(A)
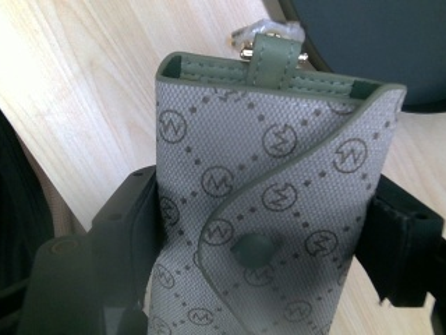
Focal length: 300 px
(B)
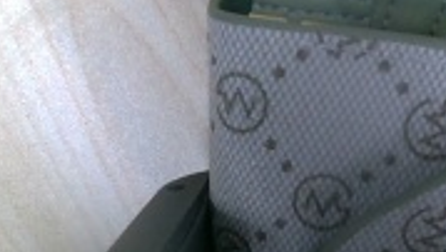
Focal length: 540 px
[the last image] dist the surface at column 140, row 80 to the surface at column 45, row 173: 3 cm
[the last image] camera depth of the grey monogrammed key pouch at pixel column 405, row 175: 6 cm
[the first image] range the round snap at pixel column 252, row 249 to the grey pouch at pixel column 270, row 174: 2 cm
